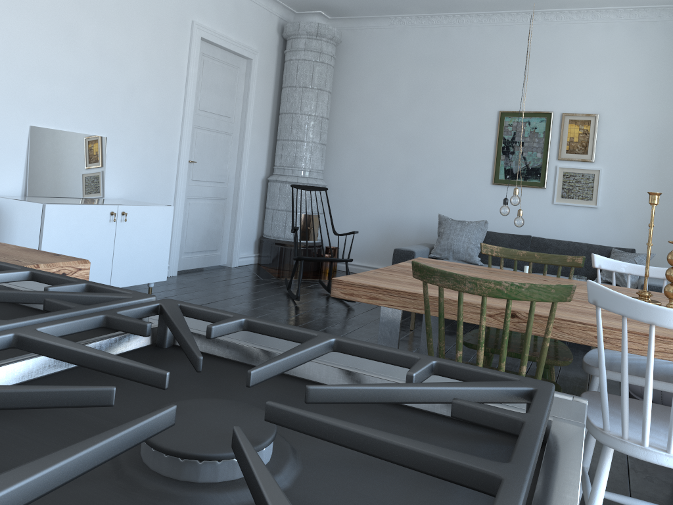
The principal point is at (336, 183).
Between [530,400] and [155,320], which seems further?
[155,320]

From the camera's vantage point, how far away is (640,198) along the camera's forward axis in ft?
19.0

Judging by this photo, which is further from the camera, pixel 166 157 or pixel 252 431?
pixel 166 157

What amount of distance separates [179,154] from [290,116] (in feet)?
5.39

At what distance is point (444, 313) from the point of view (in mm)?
1786

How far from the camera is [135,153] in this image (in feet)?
16.6

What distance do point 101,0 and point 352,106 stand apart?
3.32 m

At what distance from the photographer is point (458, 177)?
6.55 m

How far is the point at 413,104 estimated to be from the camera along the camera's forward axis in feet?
22.4

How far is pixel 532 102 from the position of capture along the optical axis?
6256 mm

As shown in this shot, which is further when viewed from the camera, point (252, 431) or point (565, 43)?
point (565, 43)

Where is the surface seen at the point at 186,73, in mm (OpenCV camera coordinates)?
(-1445, -1059, 5567)

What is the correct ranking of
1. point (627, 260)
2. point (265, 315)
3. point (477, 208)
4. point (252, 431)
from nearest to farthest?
1. point (252, 431)
2. point (265, 315)
3. point (627, 260)
4. point (477, 208)

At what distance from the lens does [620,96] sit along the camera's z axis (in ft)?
19.3

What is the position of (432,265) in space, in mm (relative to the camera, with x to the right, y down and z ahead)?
(433, 371, 2602)

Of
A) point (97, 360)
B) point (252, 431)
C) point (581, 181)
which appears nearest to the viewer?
point (252, 431)

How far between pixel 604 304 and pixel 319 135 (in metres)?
5.47

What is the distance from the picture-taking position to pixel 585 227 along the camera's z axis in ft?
19.6

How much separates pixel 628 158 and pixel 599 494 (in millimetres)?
4945

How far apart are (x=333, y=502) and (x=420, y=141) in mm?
6585

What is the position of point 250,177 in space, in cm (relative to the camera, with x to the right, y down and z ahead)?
(-100, -7, 673)

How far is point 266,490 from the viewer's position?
0.70 feet

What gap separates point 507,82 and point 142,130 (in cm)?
387
